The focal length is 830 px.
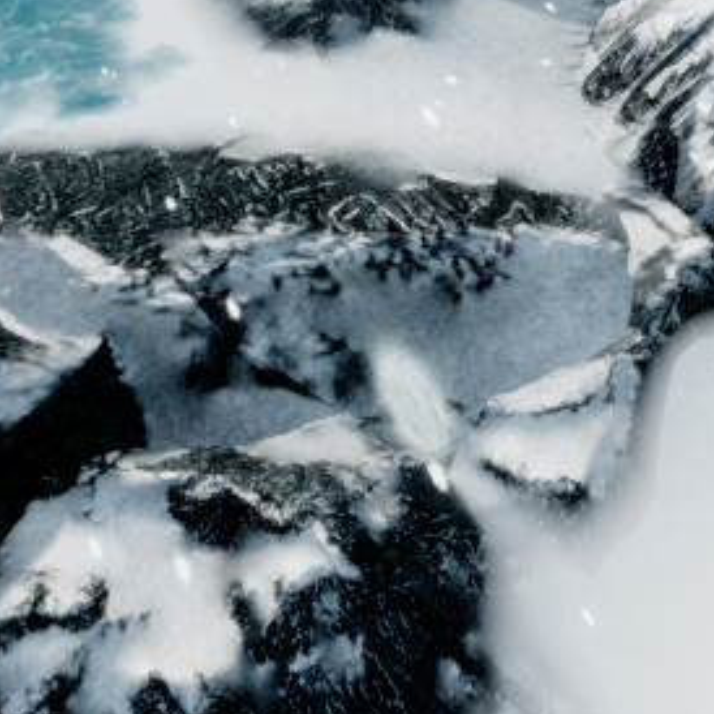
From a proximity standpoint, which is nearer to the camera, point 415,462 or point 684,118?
point 415,462

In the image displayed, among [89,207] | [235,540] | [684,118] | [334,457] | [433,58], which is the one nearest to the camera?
[235,540]

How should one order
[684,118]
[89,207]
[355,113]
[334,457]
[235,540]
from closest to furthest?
[235,540] → [334,457] → [89,207] → [684,118] → [355,113]

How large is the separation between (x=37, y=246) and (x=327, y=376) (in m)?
1.54

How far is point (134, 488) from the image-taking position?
130 inches

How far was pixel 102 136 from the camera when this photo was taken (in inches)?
204

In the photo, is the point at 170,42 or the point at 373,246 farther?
the point at 170,42

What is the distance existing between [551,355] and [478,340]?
1.19 ft

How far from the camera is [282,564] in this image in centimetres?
308

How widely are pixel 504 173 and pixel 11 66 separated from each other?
12.5 feet

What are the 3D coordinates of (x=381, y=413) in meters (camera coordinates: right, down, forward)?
(0.08, 0.23, 3.89)

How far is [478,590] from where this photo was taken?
11.6 feet

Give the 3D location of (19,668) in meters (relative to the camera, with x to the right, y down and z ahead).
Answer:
(-1.13, 1.01, 2.80)

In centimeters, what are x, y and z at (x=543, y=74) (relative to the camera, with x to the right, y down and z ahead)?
(128, -200, 587)

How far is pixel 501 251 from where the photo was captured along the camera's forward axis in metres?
4.63

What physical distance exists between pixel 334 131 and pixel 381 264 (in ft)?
4.78

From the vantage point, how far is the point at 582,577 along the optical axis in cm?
381

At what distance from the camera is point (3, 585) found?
295 cm

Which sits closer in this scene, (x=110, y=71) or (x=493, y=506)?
(x=493, y=506)

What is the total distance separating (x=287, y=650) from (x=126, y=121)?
377 cm

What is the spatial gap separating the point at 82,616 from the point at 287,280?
1.84 m

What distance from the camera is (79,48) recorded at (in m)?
6.14

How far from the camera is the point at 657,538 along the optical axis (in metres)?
3.96
